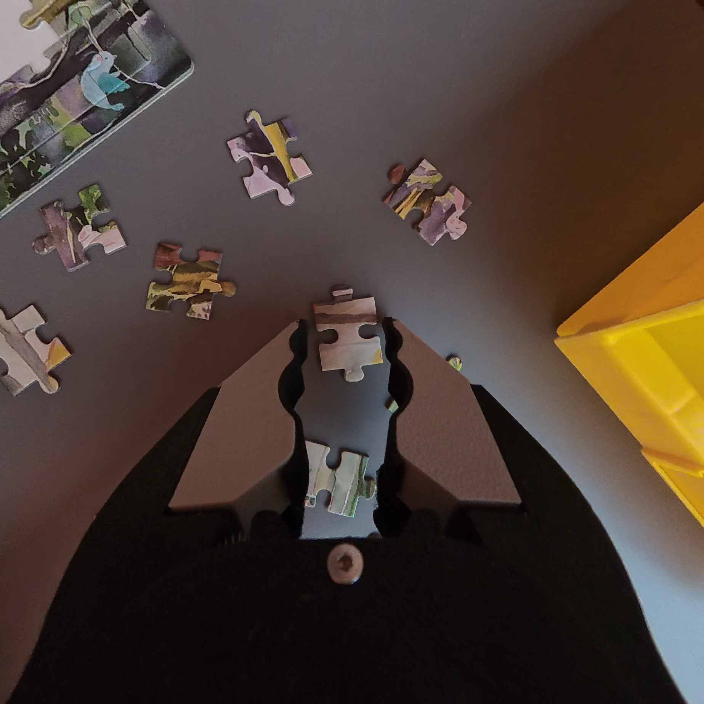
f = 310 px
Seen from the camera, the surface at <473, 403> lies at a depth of 8.8 cm.
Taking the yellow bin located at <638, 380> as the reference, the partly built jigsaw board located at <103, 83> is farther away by 4.3 cm.
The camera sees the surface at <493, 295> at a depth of 15.8 cm.
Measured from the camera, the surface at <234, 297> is 15.4 cm away.
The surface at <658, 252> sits 14.5 cm from the camera.
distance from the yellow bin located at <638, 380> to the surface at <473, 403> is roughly 6.9 cm
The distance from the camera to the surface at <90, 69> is 15.1 cm.
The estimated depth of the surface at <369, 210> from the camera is 15.7 cm.
